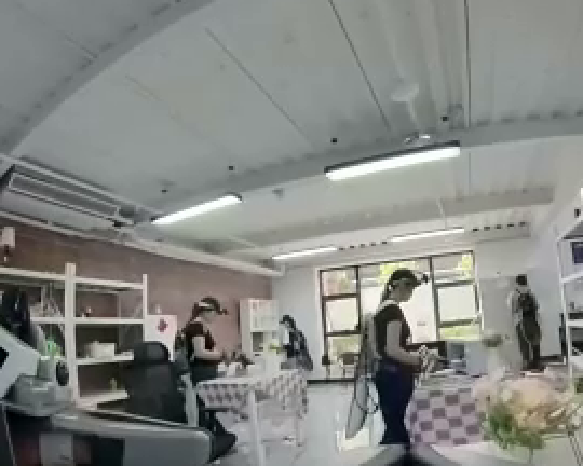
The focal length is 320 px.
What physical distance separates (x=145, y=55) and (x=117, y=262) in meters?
3.20

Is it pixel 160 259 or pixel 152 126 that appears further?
pixel 160 259

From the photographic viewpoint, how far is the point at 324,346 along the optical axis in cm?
456.6

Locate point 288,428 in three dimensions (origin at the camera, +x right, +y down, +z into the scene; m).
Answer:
(-0.144, 2.086, 3.246)

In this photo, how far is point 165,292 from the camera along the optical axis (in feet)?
16.39

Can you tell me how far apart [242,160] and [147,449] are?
3.40m

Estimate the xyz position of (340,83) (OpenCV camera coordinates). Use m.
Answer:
(0.303, -1.103, 2.337)

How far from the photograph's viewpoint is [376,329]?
1829mm

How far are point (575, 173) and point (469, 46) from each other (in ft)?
7.73

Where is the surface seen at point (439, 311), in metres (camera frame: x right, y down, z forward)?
(2.083, 1.126, 4.244)

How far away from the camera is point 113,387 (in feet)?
11.80

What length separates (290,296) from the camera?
16.285 ft

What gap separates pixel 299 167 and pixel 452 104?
160.8 centimetres

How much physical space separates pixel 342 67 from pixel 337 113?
504mm

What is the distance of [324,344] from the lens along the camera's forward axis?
15.012ft

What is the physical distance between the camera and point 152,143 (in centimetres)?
309.0

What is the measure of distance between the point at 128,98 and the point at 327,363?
153.50 inches

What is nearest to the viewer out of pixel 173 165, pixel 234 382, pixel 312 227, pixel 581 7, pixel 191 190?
pixel 581 7

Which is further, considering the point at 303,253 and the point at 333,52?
the point at 303,253

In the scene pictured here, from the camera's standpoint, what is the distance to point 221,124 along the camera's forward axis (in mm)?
2852

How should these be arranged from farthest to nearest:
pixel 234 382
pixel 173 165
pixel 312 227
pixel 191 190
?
pixel 312 227 → pixel 191 190 → pixel 173 165 → pixel 234 382

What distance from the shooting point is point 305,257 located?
196.59 inches

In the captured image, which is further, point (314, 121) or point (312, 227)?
point (312, 227)
